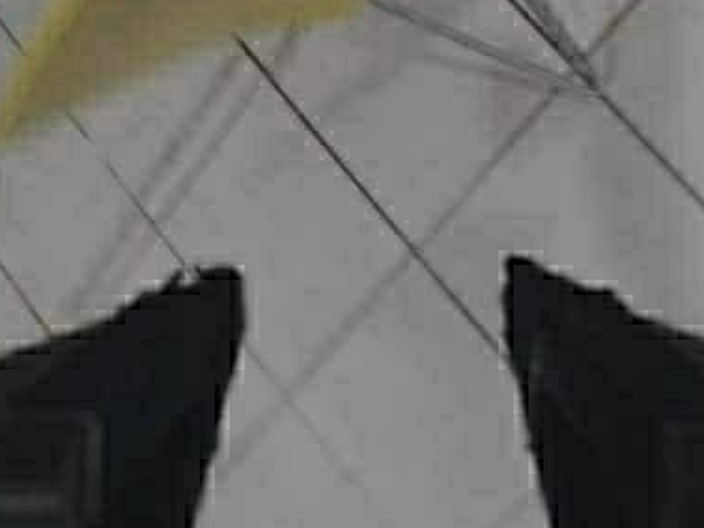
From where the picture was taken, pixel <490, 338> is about 1.3 metres away.
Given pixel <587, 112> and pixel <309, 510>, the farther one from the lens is pixel <309, 510>.
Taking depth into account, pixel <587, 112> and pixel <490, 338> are 0.3 metres apart.
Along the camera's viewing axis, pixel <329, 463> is 1.5 metres out.
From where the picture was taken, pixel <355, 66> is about 1.3 metres away.
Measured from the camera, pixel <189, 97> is 1.4 metres away.
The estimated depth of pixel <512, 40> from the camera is 1.2 metres.
